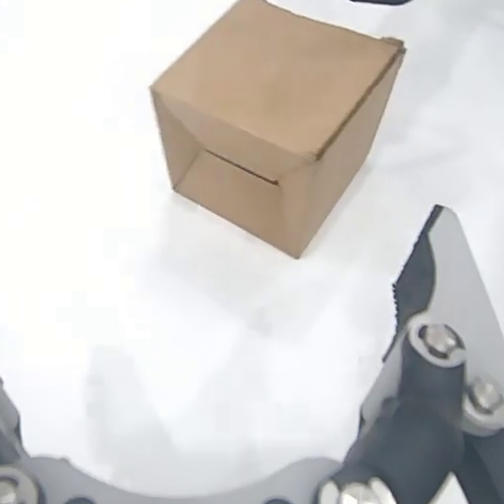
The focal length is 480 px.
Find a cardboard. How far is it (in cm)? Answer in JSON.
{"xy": [268, 116], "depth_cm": 19.8}
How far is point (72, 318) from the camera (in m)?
0.240
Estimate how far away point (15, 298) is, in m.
0.249
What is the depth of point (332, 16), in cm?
35.3
